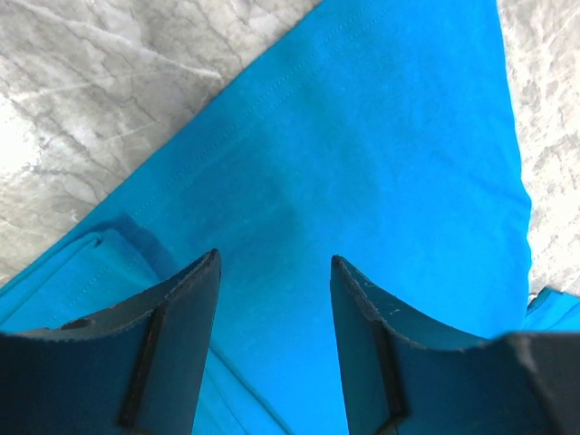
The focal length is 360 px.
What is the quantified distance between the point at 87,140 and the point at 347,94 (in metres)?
0.119

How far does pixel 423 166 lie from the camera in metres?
0.214

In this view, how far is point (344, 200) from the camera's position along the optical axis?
0.203m

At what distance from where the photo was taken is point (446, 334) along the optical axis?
7.0 cm

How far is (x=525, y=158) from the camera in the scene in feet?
0.822

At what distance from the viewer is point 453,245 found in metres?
0.259

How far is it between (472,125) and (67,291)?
23.9 centimetres

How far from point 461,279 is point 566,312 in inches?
7.99

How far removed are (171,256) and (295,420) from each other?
18.9 cm

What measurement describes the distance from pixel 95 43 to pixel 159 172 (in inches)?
2.12

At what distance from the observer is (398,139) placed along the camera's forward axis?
0.199 metres

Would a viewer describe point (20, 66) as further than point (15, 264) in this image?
No

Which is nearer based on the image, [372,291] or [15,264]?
[372,291]

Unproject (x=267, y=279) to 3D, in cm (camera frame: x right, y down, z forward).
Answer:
(-1.2, 3.5, 20.7)

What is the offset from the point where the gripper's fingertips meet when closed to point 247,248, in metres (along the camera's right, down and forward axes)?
(-0.016, -0.002, 0.043)

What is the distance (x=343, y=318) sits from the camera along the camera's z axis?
0.384 ft

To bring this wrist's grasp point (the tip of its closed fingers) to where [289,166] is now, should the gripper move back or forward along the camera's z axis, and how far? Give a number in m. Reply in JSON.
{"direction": "forward", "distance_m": 0.031}

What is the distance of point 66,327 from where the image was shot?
73mm

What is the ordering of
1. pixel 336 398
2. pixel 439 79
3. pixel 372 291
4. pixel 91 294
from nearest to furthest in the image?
pixel 372 291
pixel 91 294
pixel 439 79
pixel 336 398

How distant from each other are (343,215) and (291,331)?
8.6 cm

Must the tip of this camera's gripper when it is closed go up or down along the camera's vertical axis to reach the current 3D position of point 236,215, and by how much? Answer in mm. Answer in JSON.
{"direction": "up", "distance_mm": 20}

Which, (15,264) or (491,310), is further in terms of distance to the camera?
(491,310)

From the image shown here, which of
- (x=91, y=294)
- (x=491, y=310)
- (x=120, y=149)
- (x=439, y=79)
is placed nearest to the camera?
(x=120, y=149)

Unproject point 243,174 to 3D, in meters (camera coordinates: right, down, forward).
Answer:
(-0.022, -0.022, 0.172)

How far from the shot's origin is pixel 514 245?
0.287m

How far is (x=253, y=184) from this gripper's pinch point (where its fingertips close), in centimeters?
4.6

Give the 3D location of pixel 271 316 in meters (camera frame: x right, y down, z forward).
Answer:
(-0.011, 0.061, 0.222)
